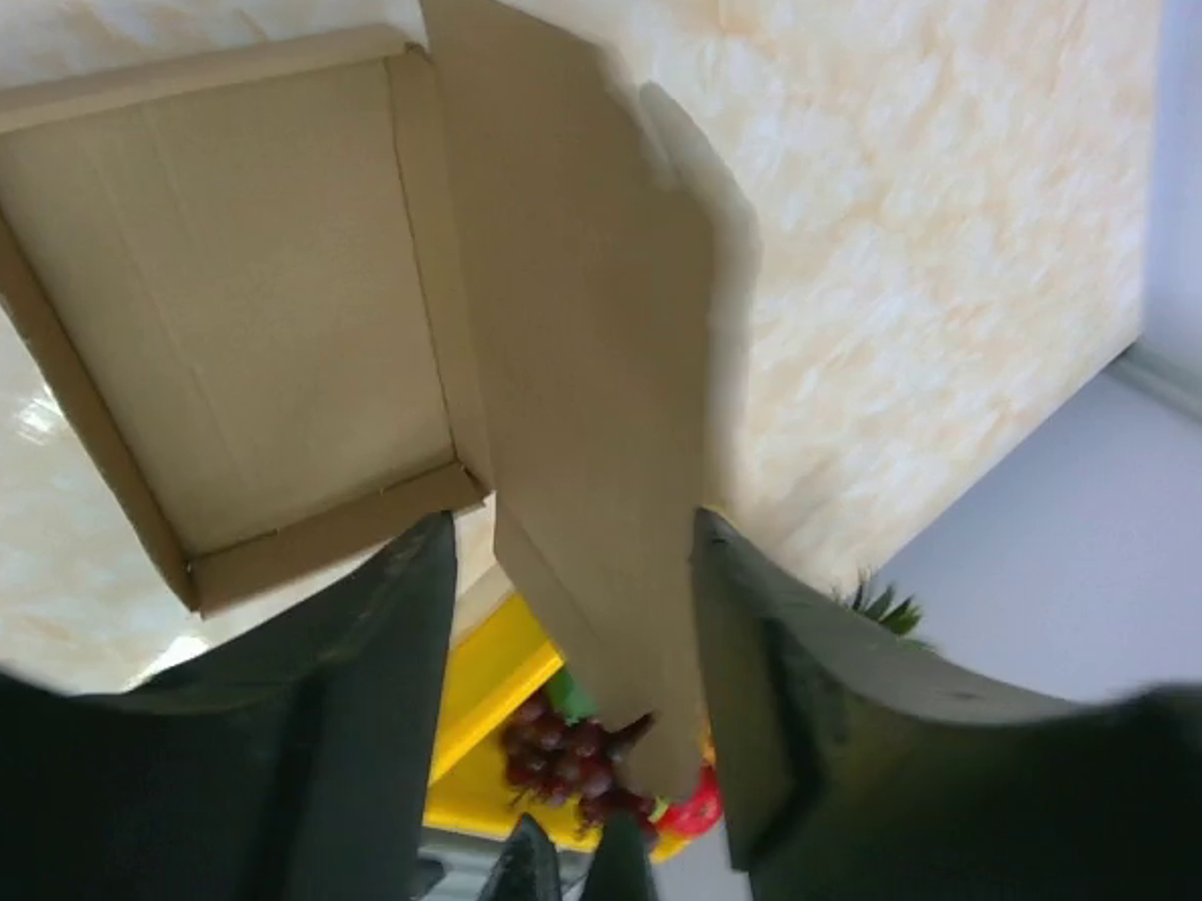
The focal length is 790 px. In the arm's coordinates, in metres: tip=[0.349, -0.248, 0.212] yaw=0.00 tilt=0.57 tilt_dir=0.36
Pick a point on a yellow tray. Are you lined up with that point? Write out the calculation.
Yellow tray: at (506, 657)
Spot straight below the gripper: (292, 186)
Error right in the picture ≈ 0.049 m
Error up in the picture ≈ -0.277 m
Picture right, in the arm's axes = (cos(yaw), sin(yaw)) = (cos(0.00), sin(0.00)) = (1.000, 0.000)
Picture up, in the arm's axes = (-sin(yaw), cos(yaw)) = (0.000, 1.000)
Move = error right · picture right + error up · picture up = 0.049 · (1.000, 0.000) + (-0.277) · (0.000, 1.000) = (0.049, -0.277) m
New position = tip + move = (0.349, -0.248) + (0.049, -0.277) = (0.398, -0.525) m
Distance to move = √(0.049² + (-0.277)²) = 0.281 m
Lined up (within 0.02 m)? 0.281 ≥ 0.02, so no
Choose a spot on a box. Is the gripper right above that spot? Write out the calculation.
Box: at (336, 286)
Spot straight below the gripper: (292, 186)
Error right in the picture ≈ 0.007 m
Error up in the picture ≈ -0.042 m
Picture right, in the arm's axes = (cos(yaw), sin(yaw)) = (cos(0.00), sin(0.00)) = (1.000, 0.000)
Picture up, in the arm's axes = (-sin(yaw), cos(yaw)) = (0.000, 1.000)
Move = error right · picture right + error up · picture up = 0.007 · (1.000, 0.000) + (-0.042) · (0.000, 1.000) = (0.007, -0.042) m
New position = tip + move = (0.349, -0.248) + (0.007, -0.042) = (0.356, -0.290) m
Distance to move = √(0.007² + (-0.042)²) = 0.043 m
Lined up (within 0.02 m)? 0.043 ≥ 0.02, so no
